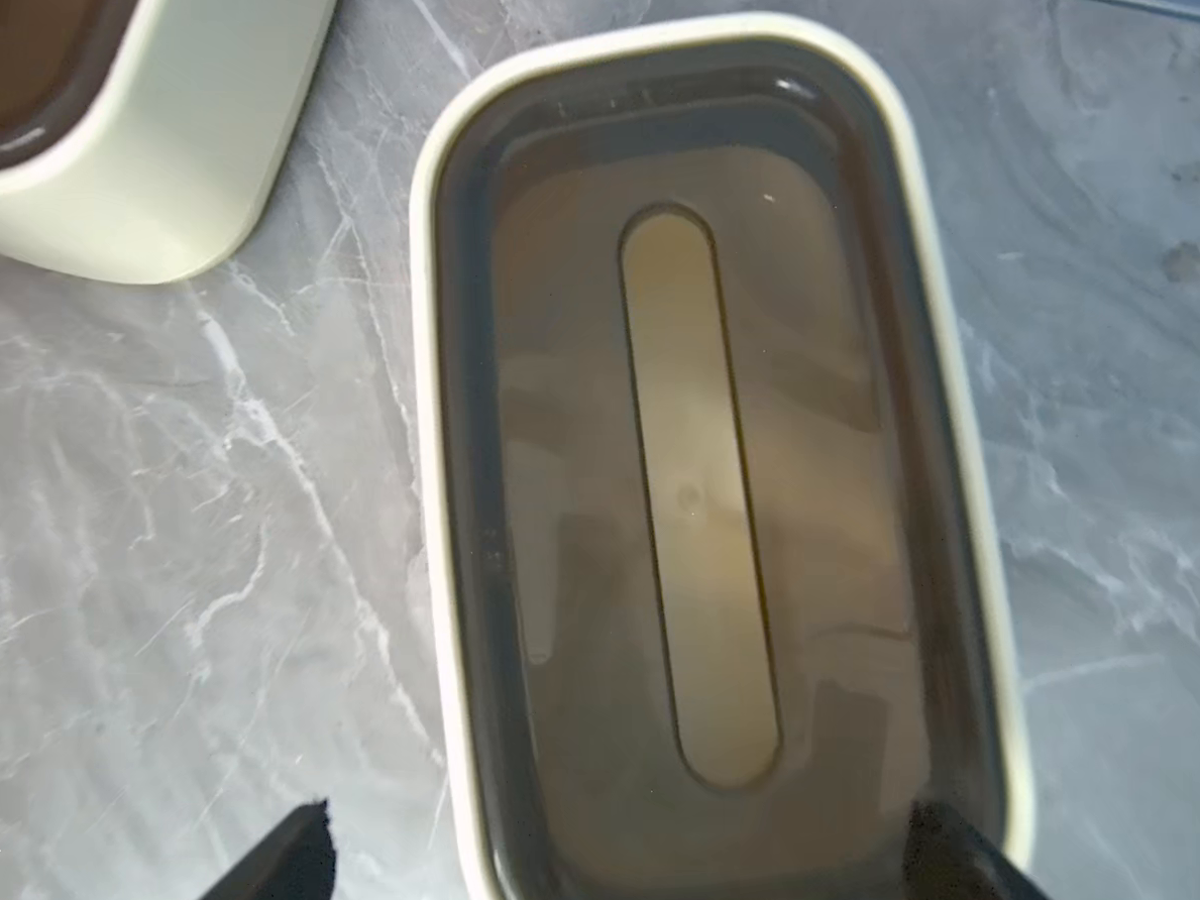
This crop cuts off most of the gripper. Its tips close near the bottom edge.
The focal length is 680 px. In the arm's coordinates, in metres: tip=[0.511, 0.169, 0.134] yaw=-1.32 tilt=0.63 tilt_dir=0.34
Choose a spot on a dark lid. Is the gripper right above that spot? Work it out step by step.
Dark lid: at (727, 661)
Spot straight below the gripper: (641, 756)
Offset right in the picture ≈ 0.018 m
Offset up in the picture ≈ 0.018 m
Picture right, in the arm's axes = (cos(yaw), sin(yaw)) = (cos(-1.32), sin(-1.32)) = (0.248, -0.969)
Picture up, in the arm's axes = (-sin(yaw), cos(yaw)) = (0.969, 0.248)
Move = offset right × picture right + offset up × picture up = 0.018 × (0.248, -0.969) + 0.018 × (0.969, 0.248) = (0.022, -0.013) m
New position = tip + move = (0.511, 0.169) + (0.022, -0.013) = (0.533, 0.156) m
Distance to move = √(0.022² + (-0.013)²) = 0.026 m
Lined up (within 0.02 m)? 0.026 ≥ 0.02, so no
